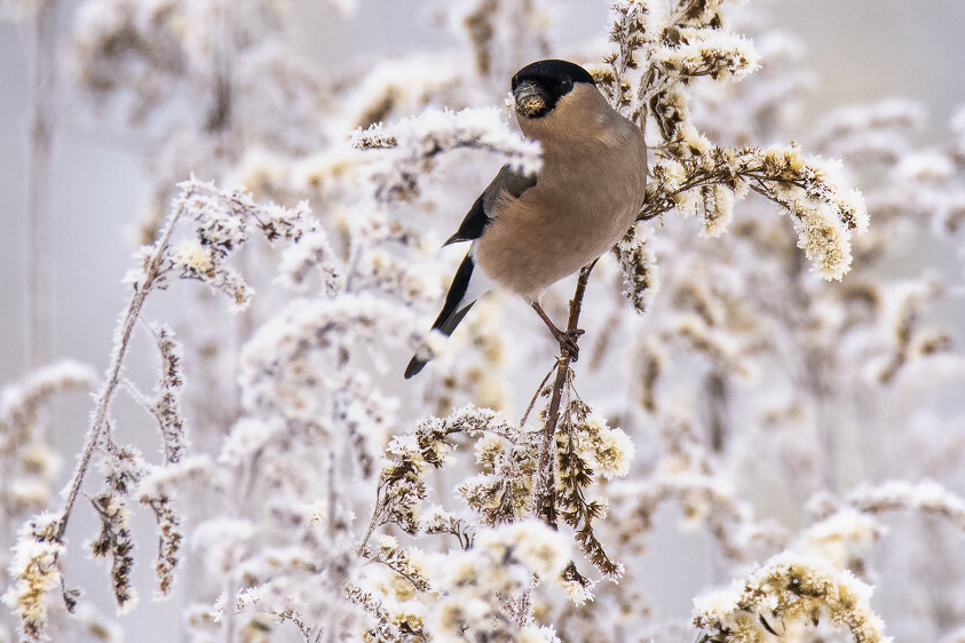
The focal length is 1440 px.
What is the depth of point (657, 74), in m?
0.70
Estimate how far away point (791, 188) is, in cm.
66.7
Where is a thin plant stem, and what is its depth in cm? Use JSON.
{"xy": [115, 366], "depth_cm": 60.8}
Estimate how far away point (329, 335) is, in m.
0.54
